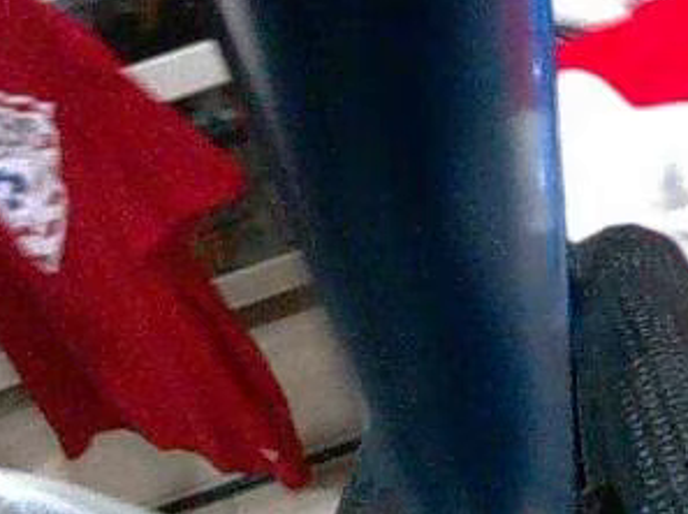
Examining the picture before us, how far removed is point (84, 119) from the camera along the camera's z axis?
822 mm

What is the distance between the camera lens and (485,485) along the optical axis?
2.28 inches

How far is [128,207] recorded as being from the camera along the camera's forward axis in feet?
2.798

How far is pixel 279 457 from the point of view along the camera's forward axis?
1066 millimetres

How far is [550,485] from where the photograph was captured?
5.9 centimetres

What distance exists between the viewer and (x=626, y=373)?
6.7 cm

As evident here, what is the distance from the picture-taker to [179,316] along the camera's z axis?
35.85 inches

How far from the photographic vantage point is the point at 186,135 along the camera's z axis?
81.6 centimetres

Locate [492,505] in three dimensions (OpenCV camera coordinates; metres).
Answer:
(0.009, 0.016, 0.059)

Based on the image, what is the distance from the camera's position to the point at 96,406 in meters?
1.018
